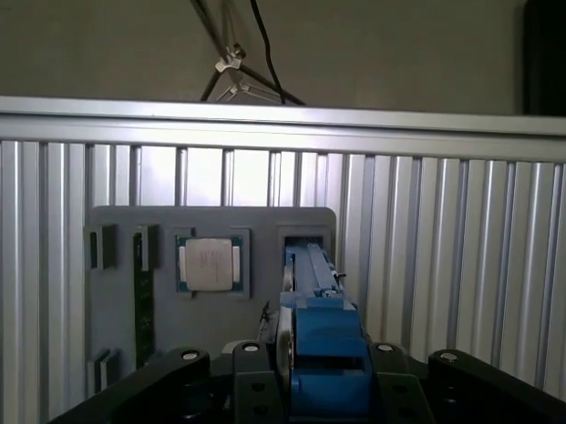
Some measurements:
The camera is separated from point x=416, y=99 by 107.5 centimeters.
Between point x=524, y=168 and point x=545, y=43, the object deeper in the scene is point x=545, y=43.
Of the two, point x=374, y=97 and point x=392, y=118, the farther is point x=374, y=97.
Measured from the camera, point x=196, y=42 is 107.2 centimeters away.
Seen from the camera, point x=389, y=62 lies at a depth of 107.3 centimeters.
